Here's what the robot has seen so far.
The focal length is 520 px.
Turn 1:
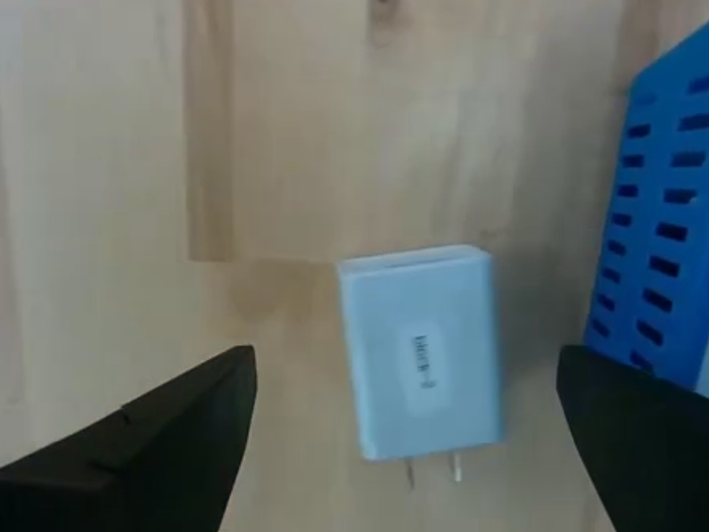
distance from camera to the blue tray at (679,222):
0.094 meters.
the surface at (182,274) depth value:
0.136 meters.
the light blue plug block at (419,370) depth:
0.121 meters.
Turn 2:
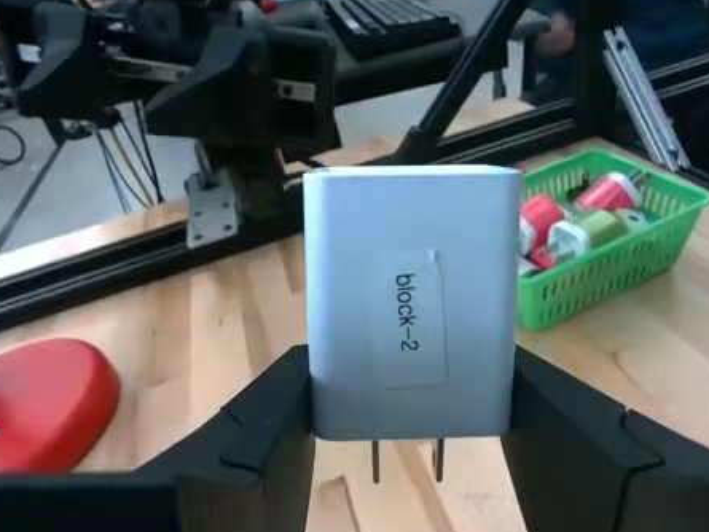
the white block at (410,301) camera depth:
0.086 meters.
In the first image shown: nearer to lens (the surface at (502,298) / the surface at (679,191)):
The surface at (679,191).
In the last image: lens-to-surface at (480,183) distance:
0.082 meters.
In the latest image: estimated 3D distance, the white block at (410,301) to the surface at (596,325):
0.291 meters.
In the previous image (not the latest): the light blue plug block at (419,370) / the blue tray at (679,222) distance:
0.062 meters.
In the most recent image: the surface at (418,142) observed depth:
0.506 meters.
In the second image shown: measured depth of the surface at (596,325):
0.333 meters.
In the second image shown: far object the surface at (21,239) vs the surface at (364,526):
The surface at (21,239).
